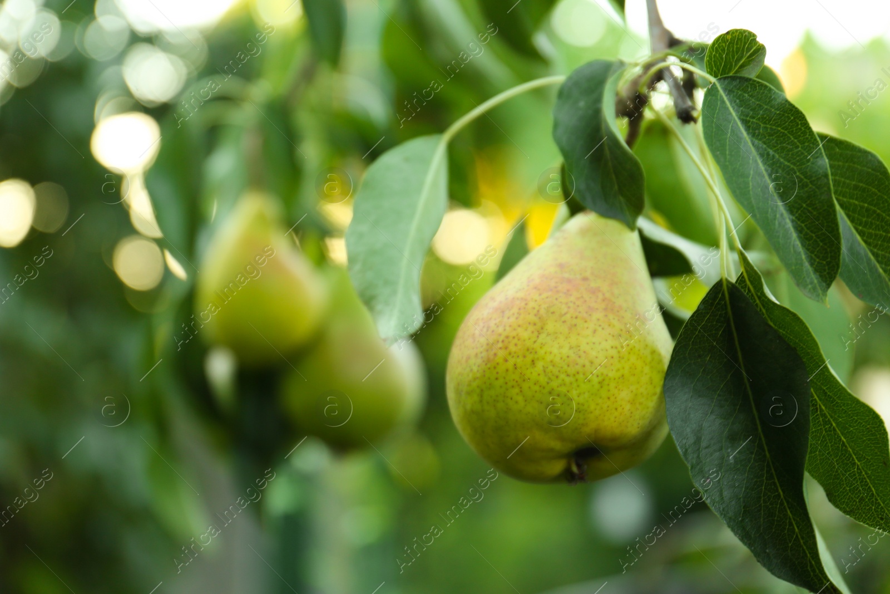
Q: Before I do anything, I need to know how wide the blurred pear at column 354, row 378 is. I need it in millimetres. No need to be exact.
A: 75 mm.
Q: the pear at column 563, row 359 broader than 40 mm
Return a boolean.
A: True
Q: Which is closer to where the photo was taken from, the blurred pear at column 354, row 378 or the green leaf at column 776, row 176?
A: The green leaf.
Q: What is the true length of the green leaf at column 776, row 176, not its size in pixels in millimetres? No need to be exact.
A: 62 mm.
